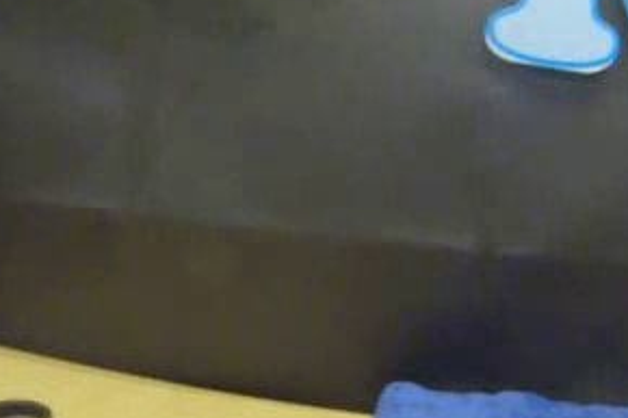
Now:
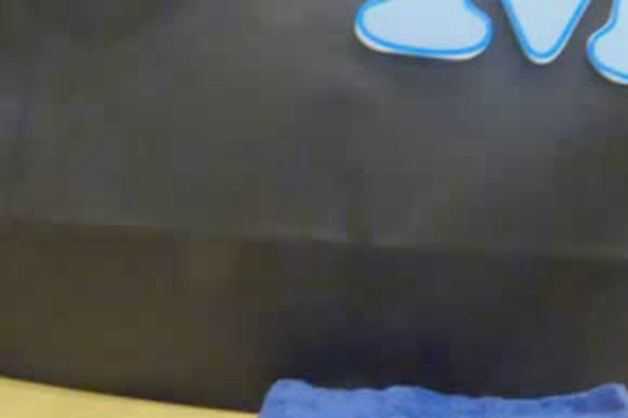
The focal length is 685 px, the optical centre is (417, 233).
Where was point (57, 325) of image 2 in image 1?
[172, 322]
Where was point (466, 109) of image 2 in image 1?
[592, 122]
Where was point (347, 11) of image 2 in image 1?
[477, 20]
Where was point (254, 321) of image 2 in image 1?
[374, 323]
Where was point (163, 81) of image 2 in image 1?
[291, 83]
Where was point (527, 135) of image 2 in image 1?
out of view
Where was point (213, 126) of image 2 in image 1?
[342, 130]
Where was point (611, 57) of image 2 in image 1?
out of view
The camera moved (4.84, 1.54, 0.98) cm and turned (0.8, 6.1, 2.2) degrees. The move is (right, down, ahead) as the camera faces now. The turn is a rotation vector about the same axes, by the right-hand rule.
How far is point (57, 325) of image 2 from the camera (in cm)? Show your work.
Match in image 1: (172, 322)
Lens distortion: too large to triangulate
Estimated depth: about 59.9 cm
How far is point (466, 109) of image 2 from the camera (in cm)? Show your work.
Match in image 1: (592, 122)
Lens distortion: too large to triangulate
Estimated depth: about 62.8 cm
